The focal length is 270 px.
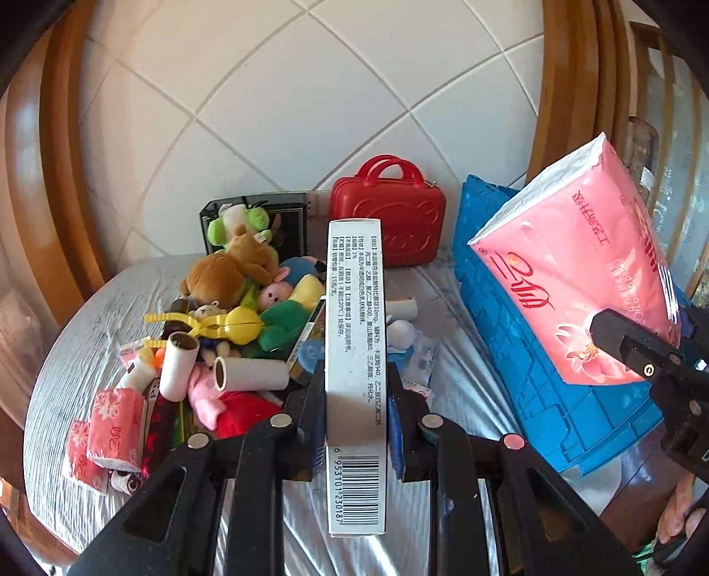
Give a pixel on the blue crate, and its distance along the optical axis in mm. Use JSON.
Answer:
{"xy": [532, 355], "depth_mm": 305}

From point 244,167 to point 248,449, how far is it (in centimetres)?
75.1

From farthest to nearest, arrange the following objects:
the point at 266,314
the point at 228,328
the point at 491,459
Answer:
the point at 266,314 → the point at 228,328 → the point at 491,459

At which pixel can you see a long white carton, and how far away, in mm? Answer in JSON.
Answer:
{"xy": [355, 337], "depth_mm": 99}

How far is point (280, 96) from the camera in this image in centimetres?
53.8

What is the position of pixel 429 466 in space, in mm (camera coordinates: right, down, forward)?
(21, 45, 62)

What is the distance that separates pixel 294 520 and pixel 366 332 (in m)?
0.324

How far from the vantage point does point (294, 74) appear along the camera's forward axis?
0.504 meters

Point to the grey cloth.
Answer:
(89, 328)

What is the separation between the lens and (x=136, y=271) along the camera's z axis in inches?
26.16

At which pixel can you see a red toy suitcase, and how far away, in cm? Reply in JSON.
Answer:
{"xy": [390, 213], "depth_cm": 61.8}

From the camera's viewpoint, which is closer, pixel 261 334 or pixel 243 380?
pixel 243 380

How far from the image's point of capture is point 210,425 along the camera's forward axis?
0.936 feet

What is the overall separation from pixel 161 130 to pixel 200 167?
0.182 m

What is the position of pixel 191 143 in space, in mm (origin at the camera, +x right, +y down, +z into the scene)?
(-441, -426, 560)

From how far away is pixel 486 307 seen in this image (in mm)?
437

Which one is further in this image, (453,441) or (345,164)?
(345,164)

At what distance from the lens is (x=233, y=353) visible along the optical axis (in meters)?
0.355

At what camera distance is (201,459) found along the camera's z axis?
5.6 cm

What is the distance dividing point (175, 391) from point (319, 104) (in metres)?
0.702

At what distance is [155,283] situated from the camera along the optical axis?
0.625 metres
